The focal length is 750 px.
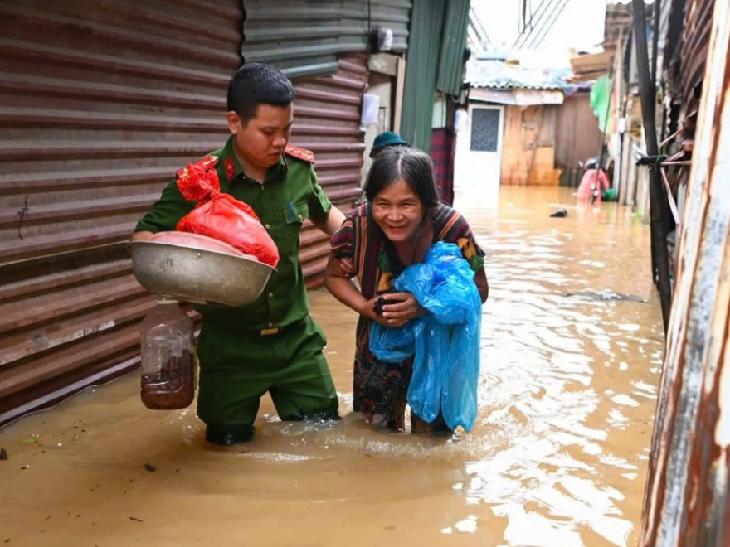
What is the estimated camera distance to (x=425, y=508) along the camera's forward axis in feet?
9.74

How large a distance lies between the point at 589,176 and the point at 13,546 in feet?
66.1

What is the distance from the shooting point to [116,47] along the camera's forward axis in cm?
450

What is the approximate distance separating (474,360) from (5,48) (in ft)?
8.81

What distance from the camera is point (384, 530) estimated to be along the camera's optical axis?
2.79 meters

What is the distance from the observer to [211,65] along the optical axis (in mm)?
5597

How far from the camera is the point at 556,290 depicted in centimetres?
808

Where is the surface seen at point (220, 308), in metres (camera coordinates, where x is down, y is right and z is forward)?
(0.15, -0.63, 3.30)

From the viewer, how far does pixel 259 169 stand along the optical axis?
335 cm

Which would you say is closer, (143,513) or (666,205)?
(143,513)

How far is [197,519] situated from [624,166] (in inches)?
792

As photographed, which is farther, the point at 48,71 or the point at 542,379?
the point at 542,379

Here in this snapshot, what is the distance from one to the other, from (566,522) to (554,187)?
2599 cm

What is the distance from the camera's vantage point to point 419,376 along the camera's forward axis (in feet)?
11.1

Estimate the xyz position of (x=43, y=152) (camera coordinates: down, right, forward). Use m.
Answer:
(-0.63, -1.67, 3.97)

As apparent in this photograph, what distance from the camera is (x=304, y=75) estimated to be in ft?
23.4

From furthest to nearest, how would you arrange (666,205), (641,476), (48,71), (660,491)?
(666,205) > (48,71) > (641,476) > (660,491)

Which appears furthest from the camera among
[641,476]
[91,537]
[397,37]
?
[397,37]

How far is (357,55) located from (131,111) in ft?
13.6

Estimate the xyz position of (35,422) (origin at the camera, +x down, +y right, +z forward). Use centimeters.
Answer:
(76, -168, 388)

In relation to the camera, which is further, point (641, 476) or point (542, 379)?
point (542, 379)

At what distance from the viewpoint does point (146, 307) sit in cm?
484

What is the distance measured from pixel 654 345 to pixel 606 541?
348 cm
